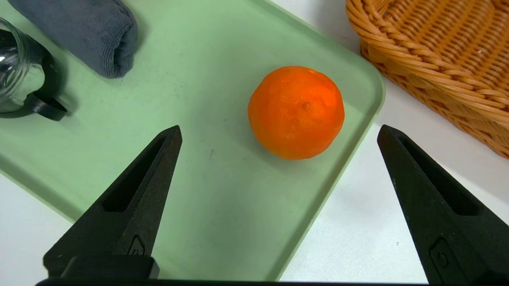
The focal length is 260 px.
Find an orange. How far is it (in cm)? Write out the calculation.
Position in the image: (296, 113)
Edges: (268, 150), (324, 74)
Apparent span = √((324 − 268)² + (150 − 74)²) = 94 px
True span ≈ 6.7 cm
Distance from the camera = focal length × true span / apparent span = 260 × 6.7 / 94 = 18.5 cm
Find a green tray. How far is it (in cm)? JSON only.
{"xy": [207, 206], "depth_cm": 23.1}
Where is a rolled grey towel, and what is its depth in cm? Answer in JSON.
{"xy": [83, 31], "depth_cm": 19.8}
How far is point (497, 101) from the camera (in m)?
0.163
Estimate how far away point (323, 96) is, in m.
0.173
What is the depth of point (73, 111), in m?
0.240
